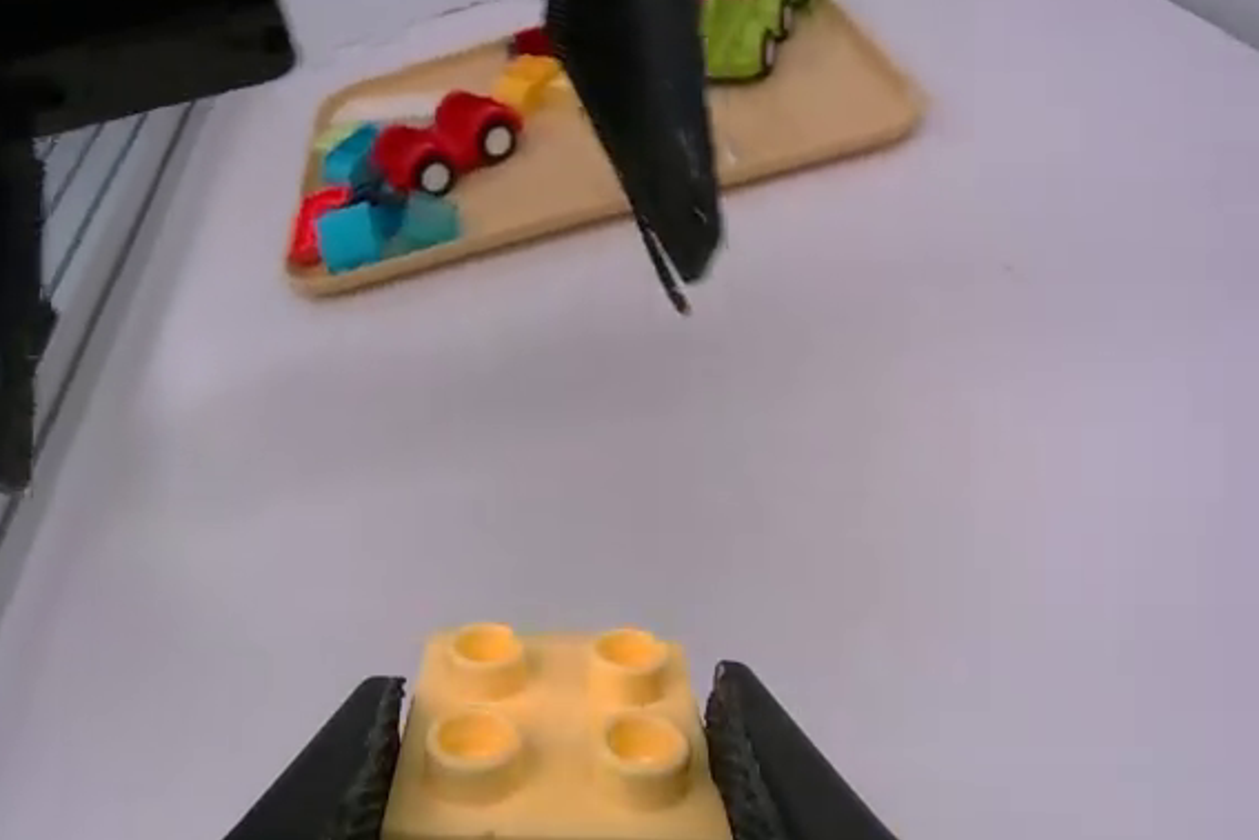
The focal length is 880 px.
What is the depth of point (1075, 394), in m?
0.332
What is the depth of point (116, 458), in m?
0.450
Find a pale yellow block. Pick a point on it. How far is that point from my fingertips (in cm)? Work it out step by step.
Where the fingertips would meet: at (557, 721), depth ≈ 9.5 cm
Pale yellow block: at (556, 801), depth ≈ 7.7 cm
Ahead = object depth − fingertip depth = 7.7 − 9.5 = -1.8 cm
Right of the fingertips ≈ 0.0 cm
Down from the fingertips ≈ 0.1 cm
Distance = √(ahead² + right² + down²) = √((-1.8)² + 0.0² + 0.1²) = 1.8 cm
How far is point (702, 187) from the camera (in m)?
0.118
